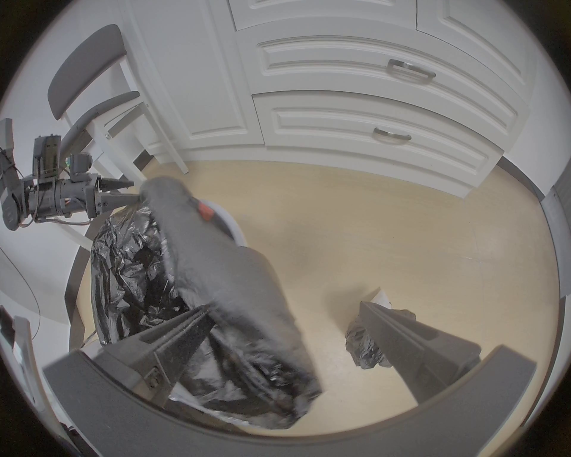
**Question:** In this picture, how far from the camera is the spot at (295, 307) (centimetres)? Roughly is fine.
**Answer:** Approximately 33 centimetres.

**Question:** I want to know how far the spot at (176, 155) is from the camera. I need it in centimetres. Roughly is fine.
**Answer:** Depth: 56 centimetres.

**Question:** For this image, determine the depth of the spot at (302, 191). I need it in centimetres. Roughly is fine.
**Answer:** Maybe 48 centimetres.

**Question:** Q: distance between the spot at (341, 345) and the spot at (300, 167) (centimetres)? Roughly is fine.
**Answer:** Somewhere around 55 centimetres.

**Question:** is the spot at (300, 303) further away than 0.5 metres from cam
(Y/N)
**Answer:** N

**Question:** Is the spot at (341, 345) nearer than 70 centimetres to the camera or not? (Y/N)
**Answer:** Y

